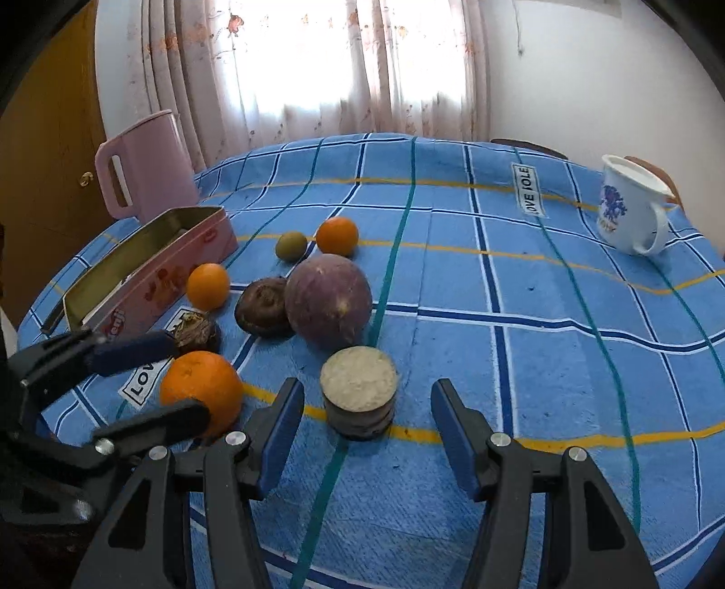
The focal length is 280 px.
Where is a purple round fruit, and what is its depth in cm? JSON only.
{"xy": [328, 299], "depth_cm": 13.1}
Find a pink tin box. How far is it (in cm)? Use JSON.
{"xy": [132, 287], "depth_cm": 17.0}
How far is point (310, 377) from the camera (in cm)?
14.7
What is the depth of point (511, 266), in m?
0.20
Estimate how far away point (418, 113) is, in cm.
139.7
